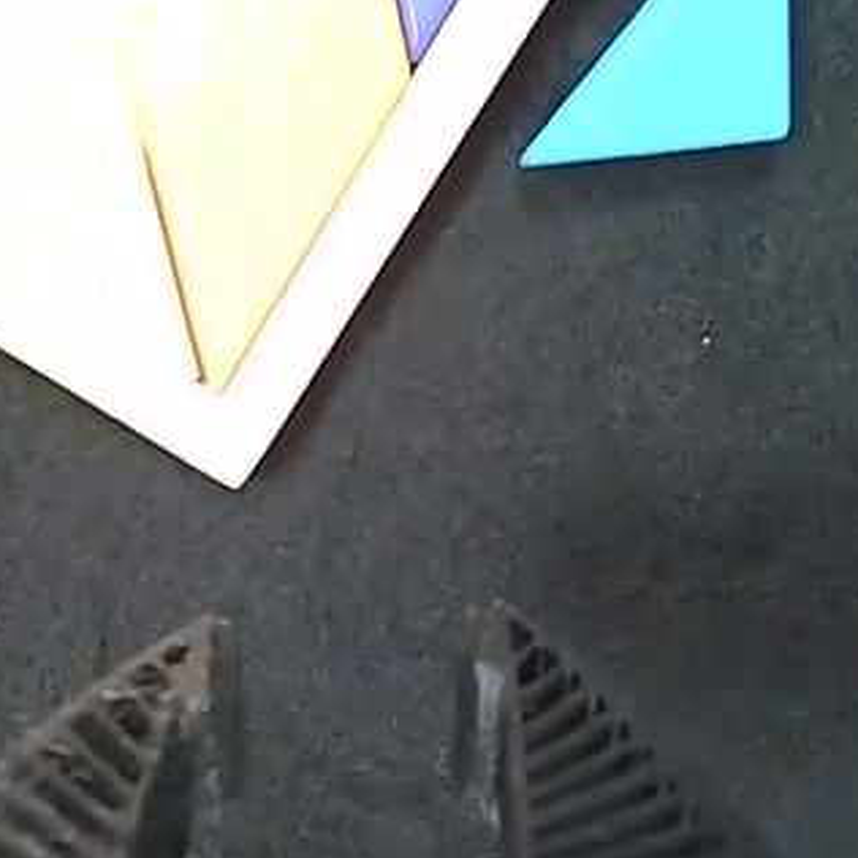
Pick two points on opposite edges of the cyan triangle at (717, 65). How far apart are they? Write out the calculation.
Actual size ≈ 2.5 cm
Edges: (642, 4), (791, 126)
Size in pixels = sqrt((791 - 642)^2 + (126 - 4)^2) = 193 px
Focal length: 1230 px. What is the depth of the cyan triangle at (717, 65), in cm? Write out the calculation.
Depth = focal length * actual size / size in pixels = 1230 * 2.5 / 193 = 15.9 cm
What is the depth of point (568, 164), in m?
0.168
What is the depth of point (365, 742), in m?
0.191
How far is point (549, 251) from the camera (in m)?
0.172
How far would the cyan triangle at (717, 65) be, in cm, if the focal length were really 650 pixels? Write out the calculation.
Depth = focal length * actual size / size in pixels = 650 * 2.5 / 193 = 8.4 cm
